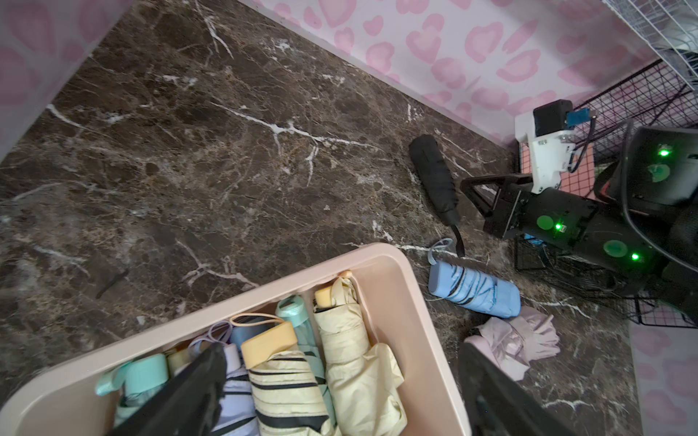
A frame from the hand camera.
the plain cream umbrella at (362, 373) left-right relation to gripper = Right.
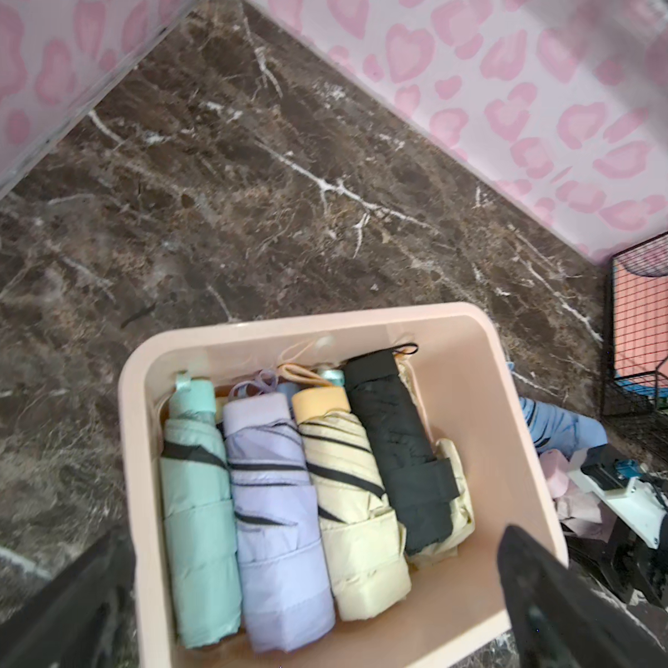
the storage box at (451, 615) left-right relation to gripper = Right.
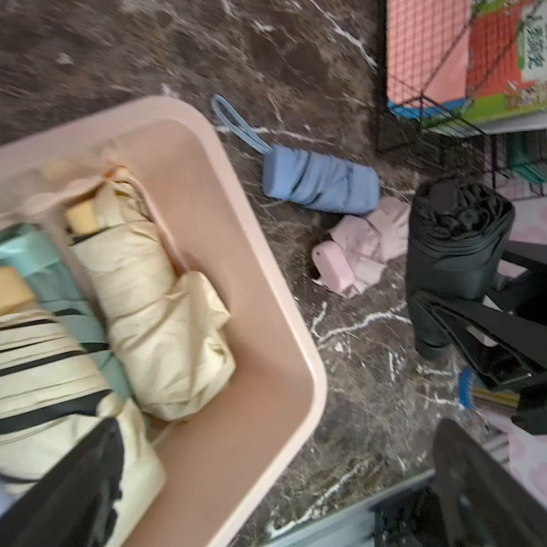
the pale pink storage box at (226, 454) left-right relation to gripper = Left.
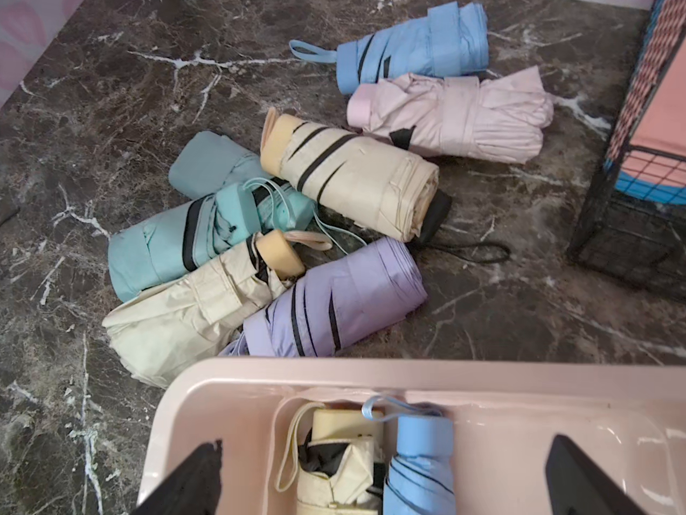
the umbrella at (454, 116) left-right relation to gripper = Right.
